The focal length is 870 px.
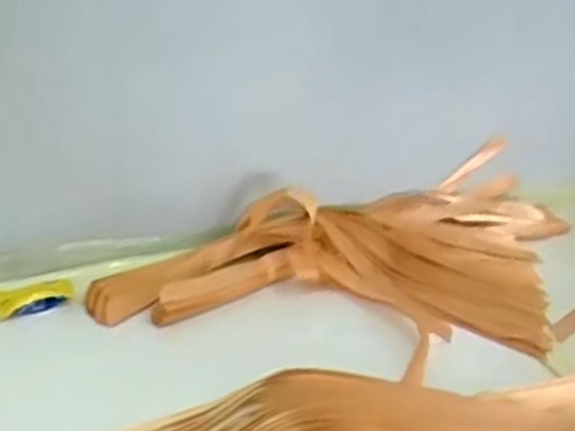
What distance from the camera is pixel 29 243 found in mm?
787

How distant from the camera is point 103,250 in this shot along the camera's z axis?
2.703 feet

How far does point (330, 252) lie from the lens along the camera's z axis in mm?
821

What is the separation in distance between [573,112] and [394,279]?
0.652m

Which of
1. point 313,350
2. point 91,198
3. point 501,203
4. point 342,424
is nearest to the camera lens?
point 342,424

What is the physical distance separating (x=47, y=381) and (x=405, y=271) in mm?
345

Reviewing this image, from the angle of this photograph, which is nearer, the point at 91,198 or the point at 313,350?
the point at 313,350

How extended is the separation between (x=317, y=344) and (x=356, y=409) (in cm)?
9.1

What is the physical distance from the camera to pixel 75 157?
0.787 meters

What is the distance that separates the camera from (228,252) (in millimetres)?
833

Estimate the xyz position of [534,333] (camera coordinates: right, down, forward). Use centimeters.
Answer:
(21.7, 10.4, 75.9)

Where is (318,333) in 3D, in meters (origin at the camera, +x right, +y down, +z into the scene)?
(0.027, 0.100, 0.737)

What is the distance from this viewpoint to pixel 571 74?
51.47 inches

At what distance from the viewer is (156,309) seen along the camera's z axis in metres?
0.744

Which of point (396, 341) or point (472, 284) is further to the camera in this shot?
point (472, 284)

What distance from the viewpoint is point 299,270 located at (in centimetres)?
79.9

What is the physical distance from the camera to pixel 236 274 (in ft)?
2.599

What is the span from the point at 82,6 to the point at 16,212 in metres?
0.191

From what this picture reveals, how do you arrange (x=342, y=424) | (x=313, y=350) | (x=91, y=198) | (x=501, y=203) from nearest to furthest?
(x=342, y=424) < (x=313, y=350) < (x=91, y=198) < (x=501, y=203)

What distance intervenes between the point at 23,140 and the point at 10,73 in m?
0.058

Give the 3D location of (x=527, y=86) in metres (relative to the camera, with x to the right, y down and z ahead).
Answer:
(0.369, -0.199, 1.331)

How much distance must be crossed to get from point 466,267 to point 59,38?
42.8cm

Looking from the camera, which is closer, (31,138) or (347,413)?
(347,413)
